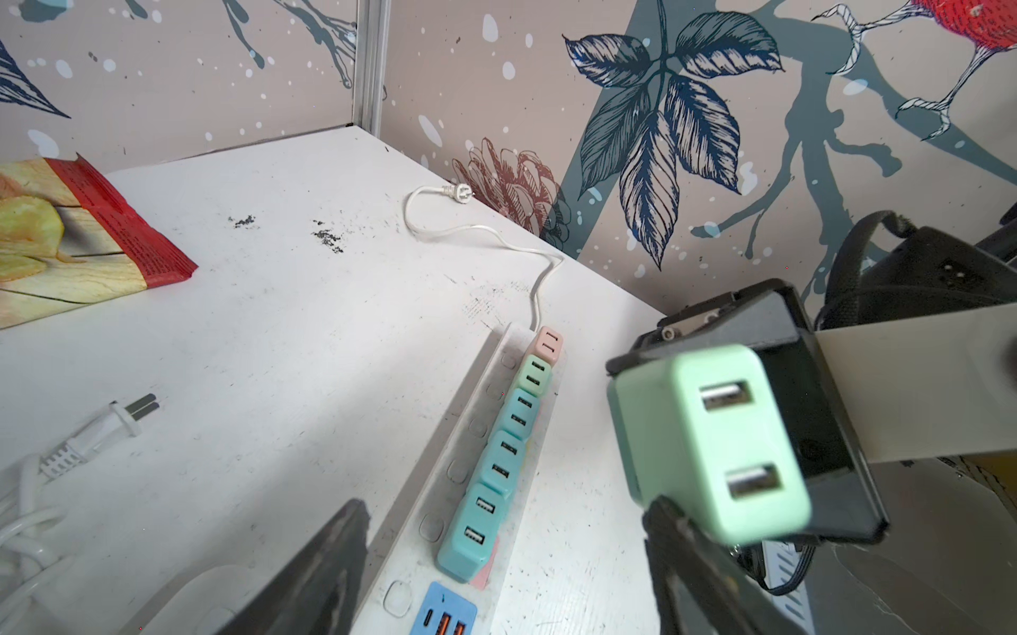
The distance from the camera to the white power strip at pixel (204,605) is 190 millimeters.
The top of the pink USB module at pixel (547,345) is 77 millimeters above the work surface.
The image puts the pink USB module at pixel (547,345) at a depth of 351 millimeters.
